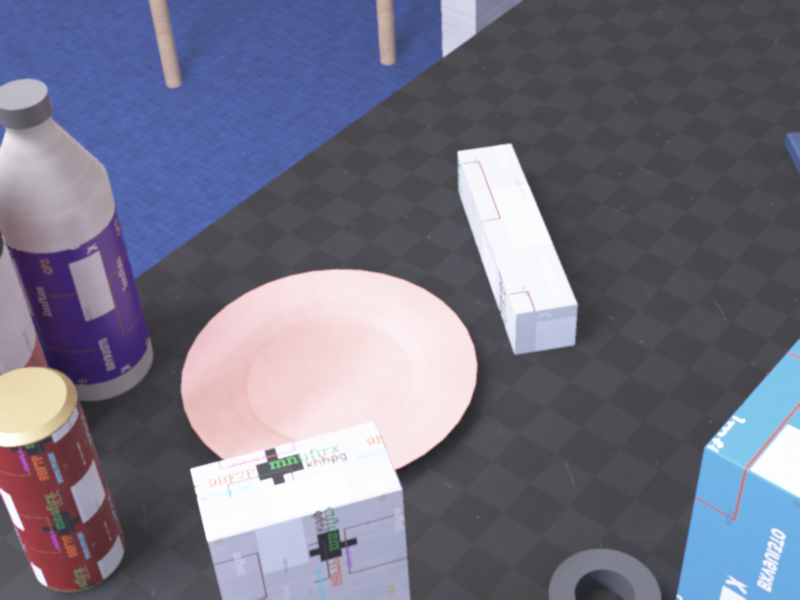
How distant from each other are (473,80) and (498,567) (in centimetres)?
49.0

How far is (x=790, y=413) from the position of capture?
0.552 meters

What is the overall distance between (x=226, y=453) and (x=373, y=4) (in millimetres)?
1748

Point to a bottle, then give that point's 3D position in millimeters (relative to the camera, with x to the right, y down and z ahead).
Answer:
[68,249], at (-192, -29, 727)

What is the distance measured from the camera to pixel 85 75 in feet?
7.356

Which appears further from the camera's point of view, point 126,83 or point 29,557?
point 126,83

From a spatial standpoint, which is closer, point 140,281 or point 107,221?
point 107,221

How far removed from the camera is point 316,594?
1.881 ft

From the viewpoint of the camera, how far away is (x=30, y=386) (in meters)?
0.637

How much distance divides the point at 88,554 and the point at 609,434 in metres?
0.316

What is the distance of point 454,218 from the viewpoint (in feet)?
3.049

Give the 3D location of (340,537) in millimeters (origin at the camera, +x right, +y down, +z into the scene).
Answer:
(-26, 104, 550)

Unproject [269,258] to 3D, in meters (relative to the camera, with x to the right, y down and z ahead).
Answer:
(-0.094, -0.030, 0.906)

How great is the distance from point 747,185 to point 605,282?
156mm

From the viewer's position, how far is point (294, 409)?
79.3cm

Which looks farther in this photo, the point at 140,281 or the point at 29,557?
the point at 140,281

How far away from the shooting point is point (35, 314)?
2.515 ft

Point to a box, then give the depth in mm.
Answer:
(516, 250), 841 mm

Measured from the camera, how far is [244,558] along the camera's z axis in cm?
54.0
